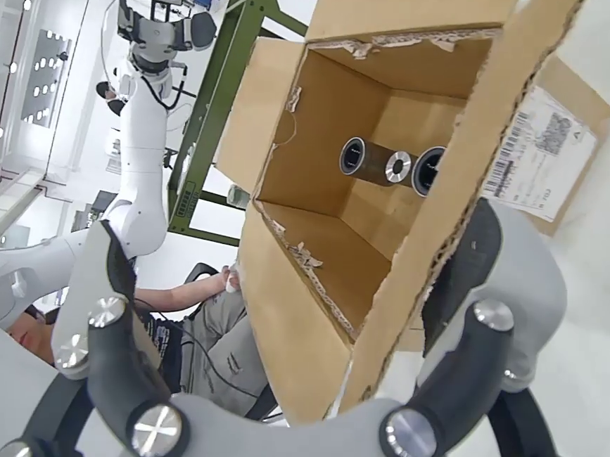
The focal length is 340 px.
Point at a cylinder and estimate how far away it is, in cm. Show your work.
Pixel: (426, 165)
Opposite edges: (417, 193), (432, 147)
Apparent span = √((432 - 417)² + (193 - 147)²) = 48 px
Real span ≈ 4.7 cm
Distance = focal length × real span / apparent span = 340 × 4.7 / 48 = 33.3 cm
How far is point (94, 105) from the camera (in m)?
5.944
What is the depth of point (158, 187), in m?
0.681
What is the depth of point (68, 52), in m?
6.101
